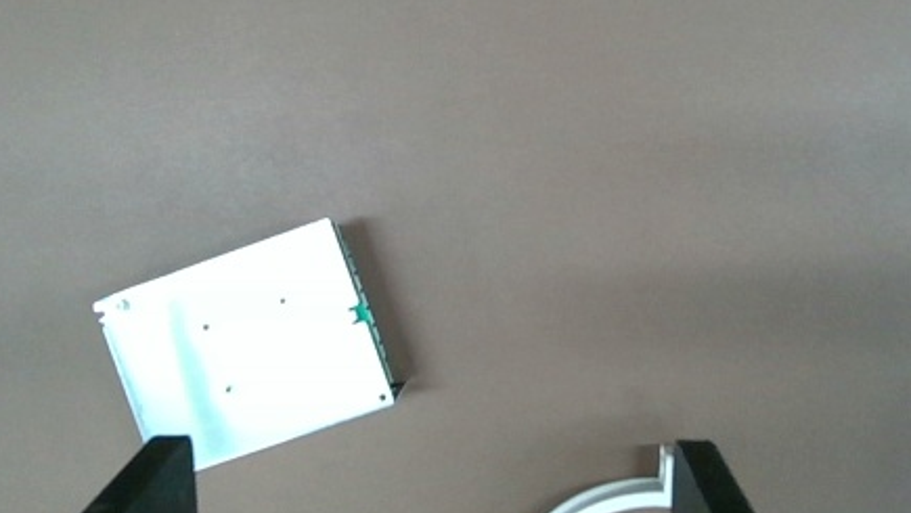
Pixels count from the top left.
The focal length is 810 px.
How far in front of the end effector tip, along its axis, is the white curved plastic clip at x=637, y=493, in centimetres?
23.8 cm.

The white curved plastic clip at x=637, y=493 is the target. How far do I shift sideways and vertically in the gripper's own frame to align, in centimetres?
Right by 8.8 cm, down by 12.1 cm.

